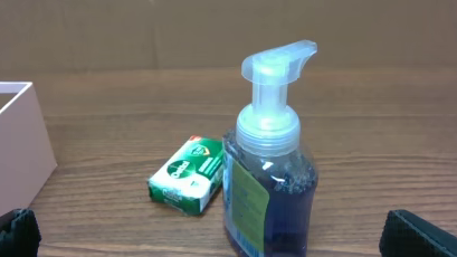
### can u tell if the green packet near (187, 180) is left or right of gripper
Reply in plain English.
To grasp the green packet near (187, 180), the jaws have to slide left.

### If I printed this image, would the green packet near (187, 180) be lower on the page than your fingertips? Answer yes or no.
No.

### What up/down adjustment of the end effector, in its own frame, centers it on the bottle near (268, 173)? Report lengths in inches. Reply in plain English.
The up/down move of the end effector in its own frame that lines it up with the bottle near (268, 173) is 2.6 in down.

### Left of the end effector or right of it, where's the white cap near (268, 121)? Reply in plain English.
From the hand's current position, the white cap near (268, 121) is to the right.

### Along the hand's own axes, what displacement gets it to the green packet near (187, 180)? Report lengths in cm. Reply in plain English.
In the end effector's own frame, reaching the green packet near (187, 180) takes a move of 1.7 cm left, 13.6 cm down and 20.1 cm forward.

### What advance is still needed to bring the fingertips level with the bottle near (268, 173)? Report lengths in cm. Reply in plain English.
Projected onto the approach axis, the distance from the fingertips to the bottle near (268, 173) comes to 11.7 cm.

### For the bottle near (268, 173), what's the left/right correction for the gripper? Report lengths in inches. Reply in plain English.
The off-center distance of the bottle near (268, 173) from the gripper centerline is 1.6 in right.

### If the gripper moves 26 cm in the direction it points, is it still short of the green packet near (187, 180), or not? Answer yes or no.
no

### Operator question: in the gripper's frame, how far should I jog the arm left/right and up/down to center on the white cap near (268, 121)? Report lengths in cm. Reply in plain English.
Aligning the claw with the white cap near (268, 121) in the end effector's frame takes 3.9 cm right and 3.6 cm down.

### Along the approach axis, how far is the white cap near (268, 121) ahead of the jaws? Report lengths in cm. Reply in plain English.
Moving straight along its axis, the tool tip reaches the level of the white cap near (268, 121) after 13.0 cm.

